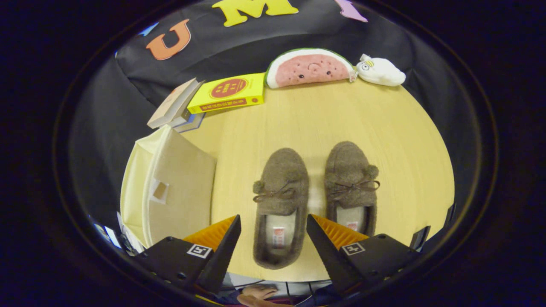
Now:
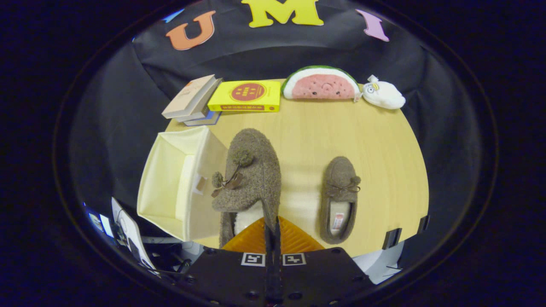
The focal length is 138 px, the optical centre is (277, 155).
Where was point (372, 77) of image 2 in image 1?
[363, 56]
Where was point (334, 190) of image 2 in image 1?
[340, 191]
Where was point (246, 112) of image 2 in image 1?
[228, 110]
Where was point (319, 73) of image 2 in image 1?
[301, 54]
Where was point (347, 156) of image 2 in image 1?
[353, 140]
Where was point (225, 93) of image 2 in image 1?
[205, 93]
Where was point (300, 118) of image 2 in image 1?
[288, 106]
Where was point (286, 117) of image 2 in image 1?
[273, 108]
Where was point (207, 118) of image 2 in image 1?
[188, 122]
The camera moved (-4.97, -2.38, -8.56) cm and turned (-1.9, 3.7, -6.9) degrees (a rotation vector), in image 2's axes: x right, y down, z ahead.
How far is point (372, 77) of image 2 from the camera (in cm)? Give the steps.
In image 1: (363, 56)
Lens distortion: too large to triangulate
Depth by eye ≈ 40.7 cm
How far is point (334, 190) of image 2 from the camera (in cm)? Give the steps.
In image 1: (340, 191)
Lens distortion: too large to triangulate
Depth by eye ≈ 25.5 cm
